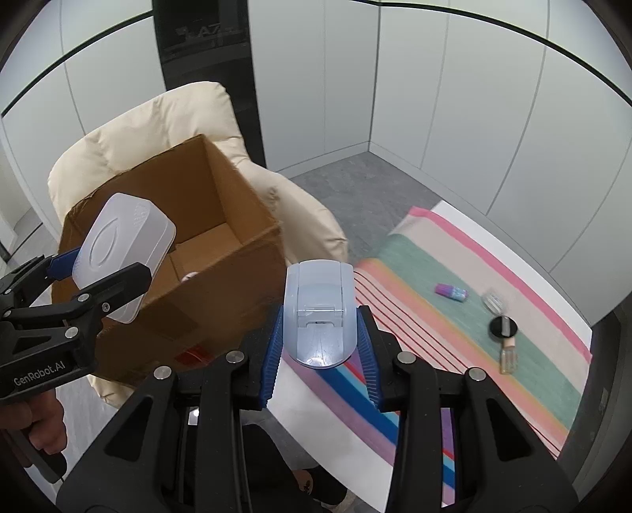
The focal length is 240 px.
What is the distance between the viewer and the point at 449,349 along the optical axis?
0.973ft

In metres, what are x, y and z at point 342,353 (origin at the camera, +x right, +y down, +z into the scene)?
(0.013, 0.052, 0.113)

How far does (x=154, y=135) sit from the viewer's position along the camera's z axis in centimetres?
43.0

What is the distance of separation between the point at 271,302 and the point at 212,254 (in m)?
0.209

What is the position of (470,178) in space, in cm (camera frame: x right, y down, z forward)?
(76.7, -34.8, 100.5)

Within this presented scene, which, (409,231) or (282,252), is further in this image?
(409,231)

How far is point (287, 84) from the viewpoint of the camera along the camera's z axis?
930mm

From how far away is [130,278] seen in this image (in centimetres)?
10.3

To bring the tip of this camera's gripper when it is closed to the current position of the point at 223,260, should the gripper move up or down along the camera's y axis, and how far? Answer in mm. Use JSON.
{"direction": "up", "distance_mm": 26}

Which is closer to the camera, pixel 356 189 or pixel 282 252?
pixel 282 252

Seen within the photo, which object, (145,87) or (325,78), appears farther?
(325,78)

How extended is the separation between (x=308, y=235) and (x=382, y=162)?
125.0cm

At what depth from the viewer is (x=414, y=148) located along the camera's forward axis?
1227 mm

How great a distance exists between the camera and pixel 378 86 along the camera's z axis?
1174mm

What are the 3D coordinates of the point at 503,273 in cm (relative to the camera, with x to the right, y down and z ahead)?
(36.7, 4.9, 37.4)

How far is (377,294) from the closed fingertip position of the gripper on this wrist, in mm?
251

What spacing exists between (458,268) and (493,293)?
0.269 feet

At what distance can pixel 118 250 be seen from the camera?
11.5cm

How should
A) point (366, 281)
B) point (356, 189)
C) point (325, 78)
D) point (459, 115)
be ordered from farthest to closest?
point (356, 189) → point (325, 78) → point (459, 115) → point (366, 281)

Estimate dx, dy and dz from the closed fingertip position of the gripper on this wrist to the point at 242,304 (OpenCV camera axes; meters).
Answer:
(-0.087, 0.028, 0.141)

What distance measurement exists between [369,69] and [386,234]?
95.5 cm

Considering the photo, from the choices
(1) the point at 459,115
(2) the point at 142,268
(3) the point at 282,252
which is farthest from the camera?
(1) the point at 459,115

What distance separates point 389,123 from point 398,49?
0.477m

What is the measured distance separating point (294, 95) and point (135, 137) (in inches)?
32.21

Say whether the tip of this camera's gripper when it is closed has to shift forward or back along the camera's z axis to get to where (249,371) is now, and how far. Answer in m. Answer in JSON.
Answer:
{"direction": "back", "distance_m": 0.057}

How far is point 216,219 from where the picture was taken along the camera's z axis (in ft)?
1.606

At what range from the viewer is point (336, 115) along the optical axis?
120.8 centimetres
